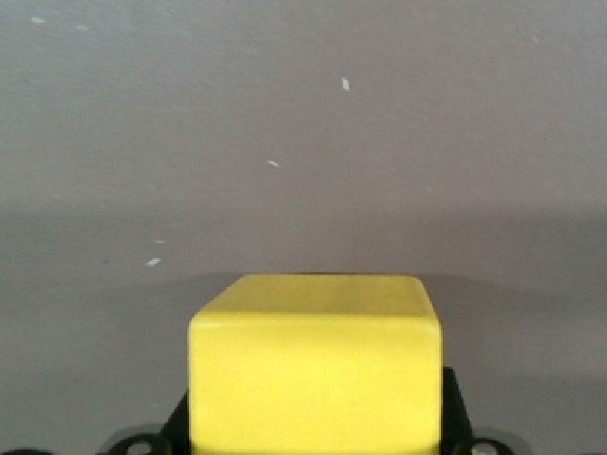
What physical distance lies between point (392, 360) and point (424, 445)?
18 millimetres

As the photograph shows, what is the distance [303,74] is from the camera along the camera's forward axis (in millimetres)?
169

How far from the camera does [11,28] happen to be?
177 mm

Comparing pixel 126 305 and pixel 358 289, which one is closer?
pixel 358 289

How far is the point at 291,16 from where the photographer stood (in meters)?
0.166

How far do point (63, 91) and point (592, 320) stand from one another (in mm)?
170

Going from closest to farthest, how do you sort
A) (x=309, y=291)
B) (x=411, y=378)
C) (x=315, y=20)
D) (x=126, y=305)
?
(x=411, y=378) → (x=309, y=291) → (x=315, y=20) → (x=126, y=305)

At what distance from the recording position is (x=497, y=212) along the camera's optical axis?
0.556 feet

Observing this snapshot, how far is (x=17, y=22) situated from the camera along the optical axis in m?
0.176

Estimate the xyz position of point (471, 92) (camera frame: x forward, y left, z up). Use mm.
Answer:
(164, -48, 38)

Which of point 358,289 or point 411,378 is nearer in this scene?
point 411,378

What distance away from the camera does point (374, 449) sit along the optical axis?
0.117 metres

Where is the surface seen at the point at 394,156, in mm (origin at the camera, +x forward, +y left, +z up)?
(170, -26, 21)

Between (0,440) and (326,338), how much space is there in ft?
0.463

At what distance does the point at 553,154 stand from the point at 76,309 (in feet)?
0.495

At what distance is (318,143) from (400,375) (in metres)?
0.079

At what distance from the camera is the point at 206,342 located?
0.119 metres

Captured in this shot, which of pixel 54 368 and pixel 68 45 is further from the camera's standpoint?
pixel 54 368

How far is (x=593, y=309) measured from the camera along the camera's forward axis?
171 millimetres

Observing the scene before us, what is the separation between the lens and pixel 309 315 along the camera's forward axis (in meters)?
0.118

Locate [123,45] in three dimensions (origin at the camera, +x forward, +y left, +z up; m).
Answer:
(0.174, 0.051, 0.053)

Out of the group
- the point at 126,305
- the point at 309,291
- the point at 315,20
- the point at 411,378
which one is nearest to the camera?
the point at 411,378

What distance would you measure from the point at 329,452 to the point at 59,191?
0.116m
